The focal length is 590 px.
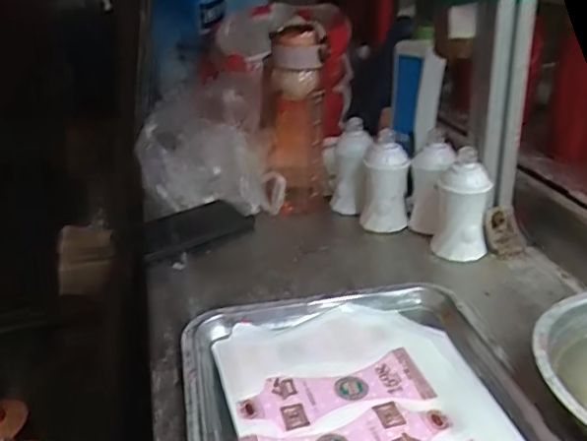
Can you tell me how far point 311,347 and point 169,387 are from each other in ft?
0.416

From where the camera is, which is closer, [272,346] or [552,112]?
[272,346]

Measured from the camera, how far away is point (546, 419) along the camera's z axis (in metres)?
0.431

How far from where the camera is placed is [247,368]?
49.4cm

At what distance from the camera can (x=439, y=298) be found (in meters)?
0.550

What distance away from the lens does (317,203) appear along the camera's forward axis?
77.4 cm

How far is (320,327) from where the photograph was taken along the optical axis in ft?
1.772

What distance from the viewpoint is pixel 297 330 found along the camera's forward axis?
0.539 m

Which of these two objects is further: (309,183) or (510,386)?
(309,183)

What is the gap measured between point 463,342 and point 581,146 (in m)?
0.459

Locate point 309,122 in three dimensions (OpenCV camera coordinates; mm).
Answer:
(20, -120, 722)

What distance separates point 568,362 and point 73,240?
675 millimetres

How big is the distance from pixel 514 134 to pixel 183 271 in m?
0.394

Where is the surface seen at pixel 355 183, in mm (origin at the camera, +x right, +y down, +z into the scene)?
(79, -47, 757)

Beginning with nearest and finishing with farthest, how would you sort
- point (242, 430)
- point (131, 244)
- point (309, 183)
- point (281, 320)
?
point (242, 430), point (281, 320), point (309, 183), point (131, 244)

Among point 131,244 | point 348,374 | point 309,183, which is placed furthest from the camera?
point 131,244

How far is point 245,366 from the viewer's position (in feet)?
1.628

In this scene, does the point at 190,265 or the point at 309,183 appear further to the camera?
the point at 309,183

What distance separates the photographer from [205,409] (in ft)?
1.434

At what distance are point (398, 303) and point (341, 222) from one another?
8.30 inches

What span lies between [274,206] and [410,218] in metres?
0.172

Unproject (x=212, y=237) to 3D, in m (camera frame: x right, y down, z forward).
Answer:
(-0.101, 0.021, 0.730)

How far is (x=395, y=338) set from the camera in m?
0.522
